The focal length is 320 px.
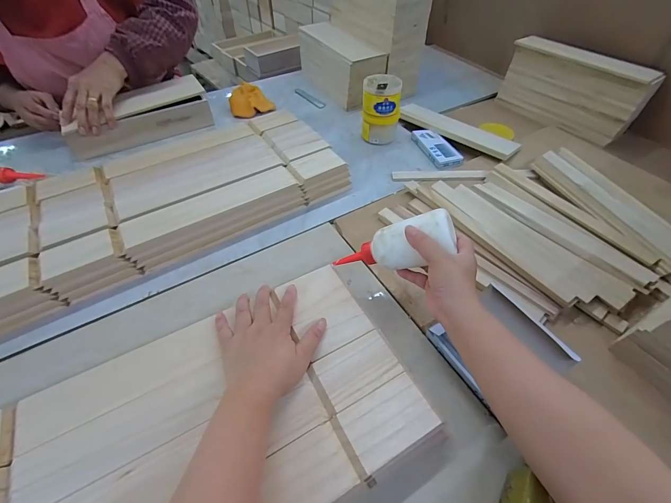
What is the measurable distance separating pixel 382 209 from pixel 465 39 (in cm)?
94.7

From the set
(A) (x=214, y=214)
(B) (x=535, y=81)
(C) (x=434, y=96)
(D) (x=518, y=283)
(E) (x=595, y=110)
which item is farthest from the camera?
(C) (x=434, y=96)

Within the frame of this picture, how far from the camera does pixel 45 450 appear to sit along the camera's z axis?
31.0cm

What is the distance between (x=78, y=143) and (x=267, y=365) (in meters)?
0.654

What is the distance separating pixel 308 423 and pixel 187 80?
776 millimetres

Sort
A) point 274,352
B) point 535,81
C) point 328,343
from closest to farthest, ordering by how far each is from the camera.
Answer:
point 274,352, point 328,343, point 535,81

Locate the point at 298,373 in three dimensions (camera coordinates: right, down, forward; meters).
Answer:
(-0.038, 0.125, 0.329)

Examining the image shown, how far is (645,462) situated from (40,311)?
65.1 cm

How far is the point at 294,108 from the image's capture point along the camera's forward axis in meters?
0.848

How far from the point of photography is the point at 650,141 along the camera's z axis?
752 mm

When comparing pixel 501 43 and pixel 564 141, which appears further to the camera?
pixel 501 43

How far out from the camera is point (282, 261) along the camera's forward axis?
1.673ft

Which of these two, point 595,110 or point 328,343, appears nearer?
point 328,343

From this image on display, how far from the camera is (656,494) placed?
0.653 ft

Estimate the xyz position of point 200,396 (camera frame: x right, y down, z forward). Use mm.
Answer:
(-145, 156, 345)

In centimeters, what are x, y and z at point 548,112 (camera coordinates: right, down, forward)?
(54.2, -35.5, 81.9)

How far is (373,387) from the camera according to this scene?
331 millimetres

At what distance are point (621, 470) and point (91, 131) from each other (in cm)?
89.3

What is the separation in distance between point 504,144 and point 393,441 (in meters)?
0.639

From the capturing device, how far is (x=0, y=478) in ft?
0.961

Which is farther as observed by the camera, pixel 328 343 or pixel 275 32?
pixel 275 32

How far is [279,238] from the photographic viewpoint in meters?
0.542

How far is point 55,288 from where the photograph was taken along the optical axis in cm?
43.2
